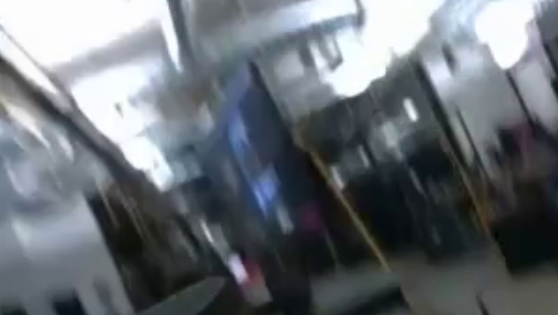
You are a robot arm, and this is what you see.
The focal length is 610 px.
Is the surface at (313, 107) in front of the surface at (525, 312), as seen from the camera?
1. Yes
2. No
2. No
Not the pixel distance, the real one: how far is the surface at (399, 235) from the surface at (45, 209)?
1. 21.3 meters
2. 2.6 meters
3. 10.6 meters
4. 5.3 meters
2. 2.6 meters
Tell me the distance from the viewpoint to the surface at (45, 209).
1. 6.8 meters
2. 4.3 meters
2. 4.3 meters
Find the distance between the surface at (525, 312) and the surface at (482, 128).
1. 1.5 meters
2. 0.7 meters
1. 1.5 meters
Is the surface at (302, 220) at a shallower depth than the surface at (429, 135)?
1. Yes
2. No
1. Yes
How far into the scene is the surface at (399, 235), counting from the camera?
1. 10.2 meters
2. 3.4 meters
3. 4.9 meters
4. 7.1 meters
3. 4.9 meters
